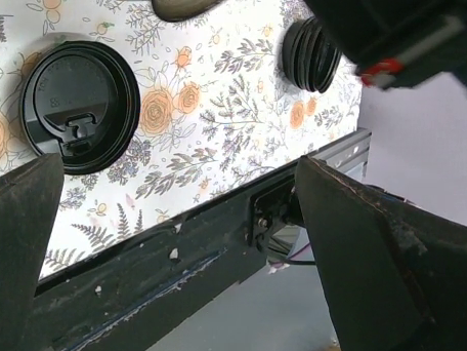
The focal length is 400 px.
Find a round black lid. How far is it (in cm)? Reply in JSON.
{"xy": [81, 102], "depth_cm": 28.4}
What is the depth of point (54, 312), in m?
0.310
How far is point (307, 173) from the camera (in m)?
0.138
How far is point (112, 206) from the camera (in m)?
0.329
